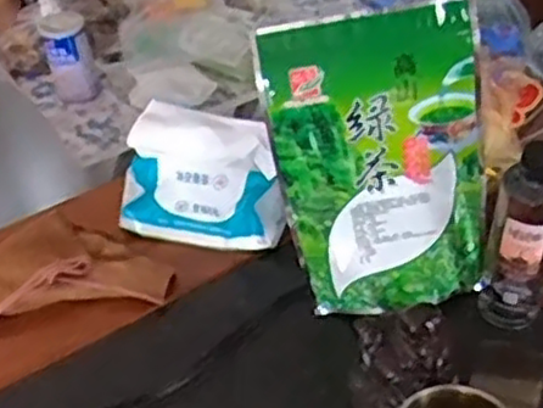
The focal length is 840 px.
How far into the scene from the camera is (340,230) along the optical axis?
0.723 m

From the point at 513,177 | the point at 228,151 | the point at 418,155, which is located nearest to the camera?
the point at 513,177

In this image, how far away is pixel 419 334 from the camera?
61.9 cm

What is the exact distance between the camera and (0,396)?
0.709 m

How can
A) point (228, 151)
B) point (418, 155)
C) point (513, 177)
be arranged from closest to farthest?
point (513, 177), point (418, 155), point (228, 151)

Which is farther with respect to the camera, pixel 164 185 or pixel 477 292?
pixel 164 185

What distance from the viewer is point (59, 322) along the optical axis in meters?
0.766

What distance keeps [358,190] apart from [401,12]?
0.157 metres

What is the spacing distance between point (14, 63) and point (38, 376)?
78.3 centimetres

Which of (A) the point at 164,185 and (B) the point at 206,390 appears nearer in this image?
(B) the point at 206,390

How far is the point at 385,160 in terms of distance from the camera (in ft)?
2.313

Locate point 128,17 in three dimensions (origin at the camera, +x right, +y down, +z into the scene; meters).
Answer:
(-0.230, -0.300, 1.405)

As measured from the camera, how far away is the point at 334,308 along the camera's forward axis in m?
0.738

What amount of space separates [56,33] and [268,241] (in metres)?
0.649

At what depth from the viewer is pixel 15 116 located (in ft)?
5.829

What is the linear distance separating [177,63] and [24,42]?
0.800ft

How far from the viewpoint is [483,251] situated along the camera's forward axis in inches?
28.42

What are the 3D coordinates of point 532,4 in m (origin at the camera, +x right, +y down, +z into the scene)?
(0.548, -0.419, 1.753)

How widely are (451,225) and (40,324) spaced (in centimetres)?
37.4

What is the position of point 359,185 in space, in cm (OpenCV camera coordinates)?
(7.6, -1.6, 72.1)

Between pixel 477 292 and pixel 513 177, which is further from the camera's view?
pixel 477 292

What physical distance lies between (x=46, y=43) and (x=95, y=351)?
680 millimetres

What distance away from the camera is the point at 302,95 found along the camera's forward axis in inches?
26.28
